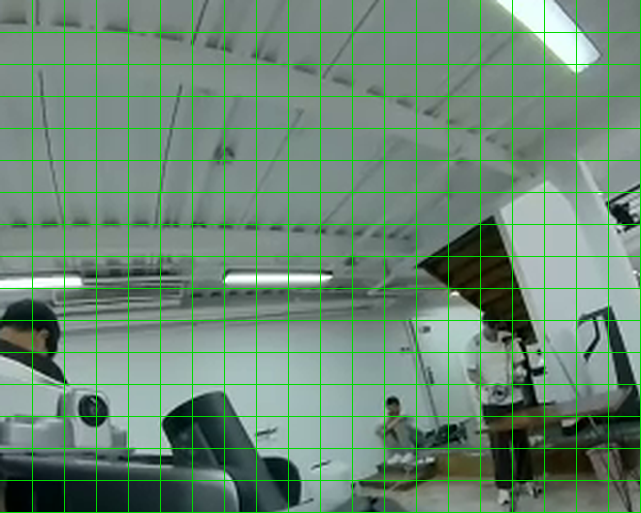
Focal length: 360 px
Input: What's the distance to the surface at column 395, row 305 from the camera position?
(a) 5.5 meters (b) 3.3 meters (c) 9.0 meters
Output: a
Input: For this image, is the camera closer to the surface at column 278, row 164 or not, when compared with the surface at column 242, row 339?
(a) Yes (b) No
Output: a
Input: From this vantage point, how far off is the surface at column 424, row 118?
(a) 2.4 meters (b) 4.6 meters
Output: a
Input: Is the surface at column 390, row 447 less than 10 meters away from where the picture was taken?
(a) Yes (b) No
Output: a
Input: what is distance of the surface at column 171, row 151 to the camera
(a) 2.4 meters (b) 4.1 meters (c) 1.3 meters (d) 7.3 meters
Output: a
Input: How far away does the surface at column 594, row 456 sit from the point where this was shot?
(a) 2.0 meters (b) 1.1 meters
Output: a
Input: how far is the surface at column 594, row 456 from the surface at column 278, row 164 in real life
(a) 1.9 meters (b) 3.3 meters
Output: b
